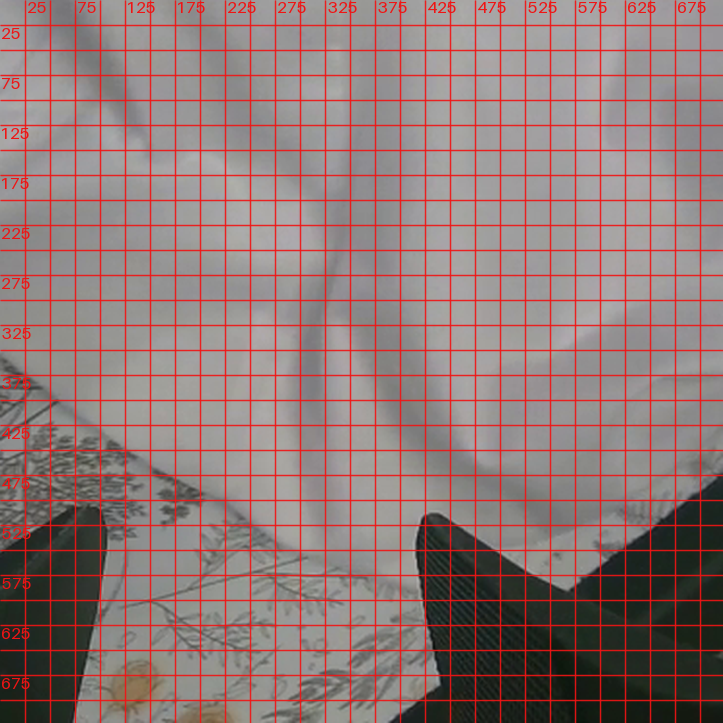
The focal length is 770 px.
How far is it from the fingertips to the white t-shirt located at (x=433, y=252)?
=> 139 mm
